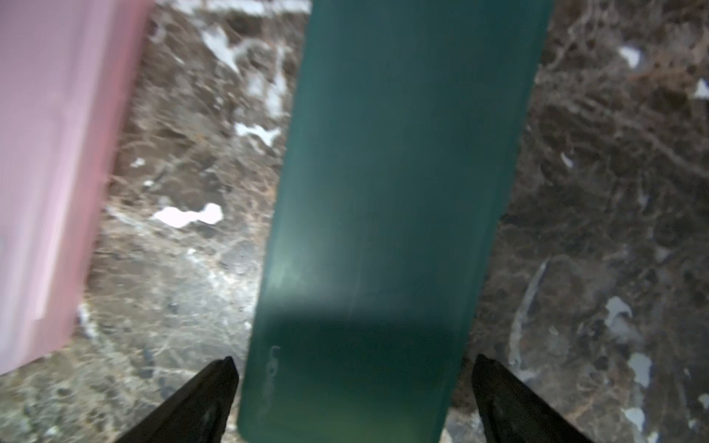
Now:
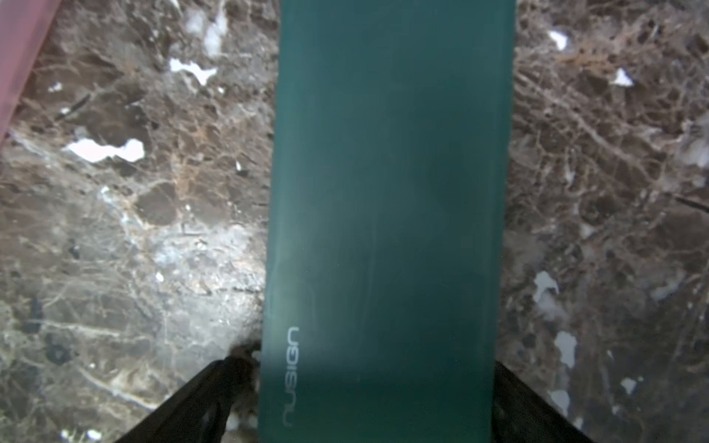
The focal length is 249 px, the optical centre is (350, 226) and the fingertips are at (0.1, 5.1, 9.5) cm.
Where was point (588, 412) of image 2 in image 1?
[663, 427]
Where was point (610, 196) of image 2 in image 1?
[689, 216]
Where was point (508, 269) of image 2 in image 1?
[578, 297]
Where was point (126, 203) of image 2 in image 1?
[211, 262]
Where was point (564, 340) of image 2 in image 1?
[638, 361]
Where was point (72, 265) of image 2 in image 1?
[172, 319]
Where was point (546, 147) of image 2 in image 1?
[617, 172]
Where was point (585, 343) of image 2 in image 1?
[661, 363]
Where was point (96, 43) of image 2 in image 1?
[167, 116]
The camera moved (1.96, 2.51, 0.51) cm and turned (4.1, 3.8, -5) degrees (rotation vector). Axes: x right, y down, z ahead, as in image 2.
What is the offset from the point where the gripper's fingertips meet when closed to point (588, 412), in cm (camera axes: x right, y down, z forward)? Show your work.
Match in image 1: (663, 427)
Lens distortion: small
With the camera's turn undone = (663, 427) rotated by (-4.1, -3.8, 5) degrees = (623, 467)
Shift in y = 467 - 412 = 55 px
Pixels from centre = 467 - 226 = 241 px
Depth = (focal length * move down - pixels from centre * move ahead) / shift = (249 * 2.51 - 241 * 0.51) / 55 = (624.99 - 122.91) / 55 = 502.08 / 55 = 9.1 cm
Right of the camera: about 8.8 cm
Down from the camera: about 6.4 cm
From the fingertips = (right, down, depth) - fingertips = (8.8, 6.4, 9.1) - (0.1, 5.1, 9.5) = (8.7, 1.3, -0.4) cm
Would closing now pinch that exact spot? no
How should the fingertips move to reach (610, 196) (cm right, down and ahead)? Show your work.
Match in image 1: (689, 216)
Lens distortion: small
With the camera's turn undone = (689, 216) rotated by (-4.1, -3.8, 5) degrees = (646, 261)
Shift in y = 261 - 196 = 65 px
Pixels from centre = 261 - 226 = 35 px
Depth = (focal length * move down - pixels from centre * move ahead) / shift = (249 * 2.51 - 35 * 0.51) / 65 = (624.99 - 17.85) / 65 = 607.14 / 65 = 9.3 cm
Right of the camera = (x - centre x) * depth / focal length = (610 - 350) * 9.3 / 249 = 9.7 cm
Down from the camera = (y - centre y) * depth / focal length = (196 - 226) * 9.3 / 249 = -1.1 cm
From the fingertips = (right, down, depth) - fingertips = (9.7, -1.1, 9.3) - (0.1, 5.1, 9.5) = (9.6, -6.2, -0.2) cm
Would closing now pinch that exact spot? no
